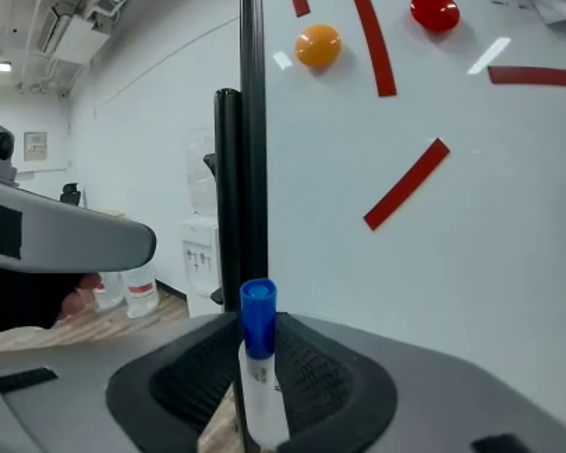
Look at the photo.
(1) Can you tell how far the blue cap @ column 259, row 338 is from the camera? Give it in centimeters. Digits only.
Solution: 10.8
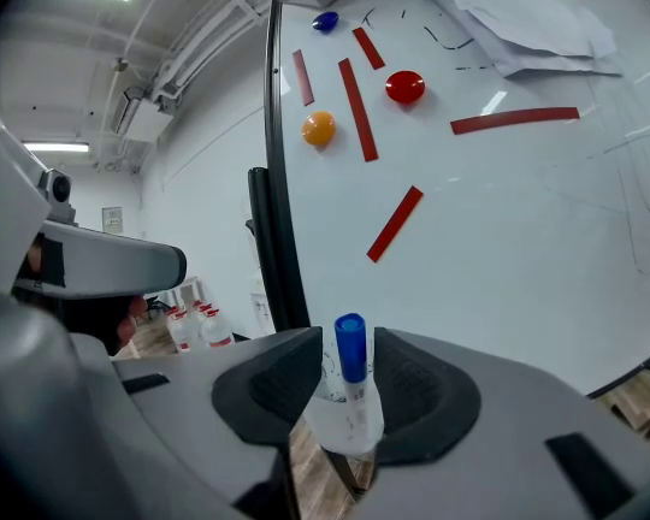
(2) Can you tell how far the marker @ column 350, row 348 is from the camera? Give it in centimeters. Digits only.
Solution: 10.7
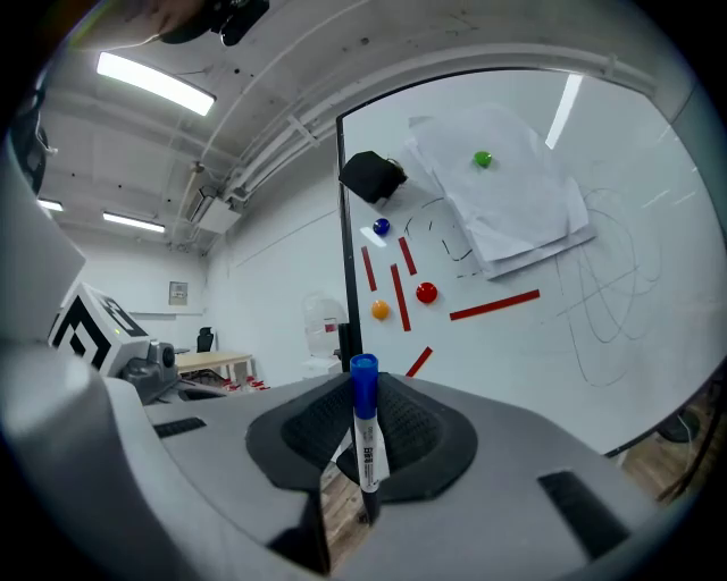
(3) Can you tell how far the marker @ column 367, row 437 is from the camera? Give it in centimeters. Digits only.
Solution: 10.2
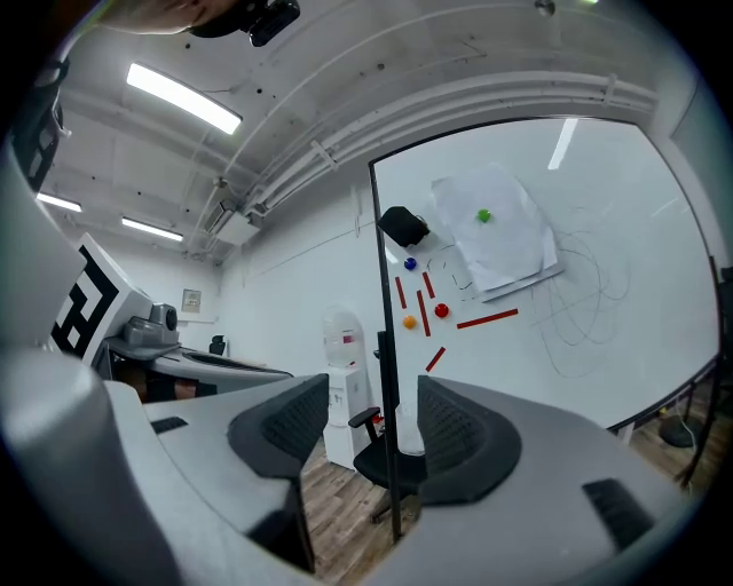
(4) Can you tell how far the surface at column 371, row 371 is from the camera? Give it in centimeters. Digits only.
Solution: 139.1
